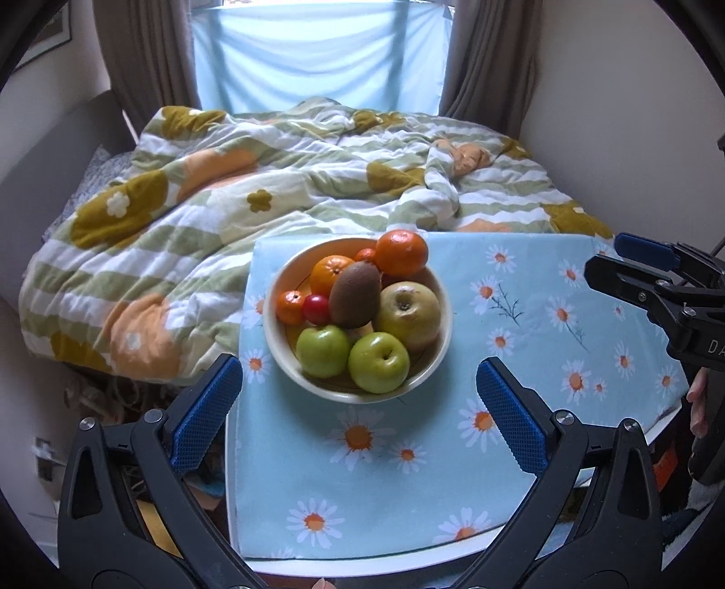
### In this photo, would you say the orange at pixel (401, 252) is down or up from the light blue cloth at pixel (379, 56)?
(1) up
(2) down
(2) down

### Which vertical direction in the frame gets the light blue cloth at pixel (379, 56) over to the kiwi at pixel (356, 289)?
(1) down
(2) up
(1) down

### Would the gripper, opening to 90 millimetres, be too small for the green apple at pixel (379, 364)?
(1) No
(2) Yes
(1) No

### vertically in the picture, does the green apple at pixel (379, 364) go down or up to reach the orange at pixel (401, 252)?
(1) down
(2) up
(2) up

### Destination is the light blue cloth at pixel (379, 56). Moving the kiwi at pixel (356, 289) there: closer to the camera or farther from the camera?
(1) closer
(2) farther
(2) farther

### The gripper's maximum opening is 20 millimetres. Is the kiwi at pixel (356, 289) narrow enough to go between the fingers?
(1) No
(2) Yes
(1) No

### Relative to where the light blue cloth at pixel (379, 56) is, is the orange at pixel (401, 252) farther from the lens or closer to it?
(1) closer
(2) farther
(1) closer

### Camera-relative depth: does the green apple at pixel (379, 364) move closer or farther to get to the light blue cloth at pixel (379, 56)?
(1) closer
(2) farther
(2) farther

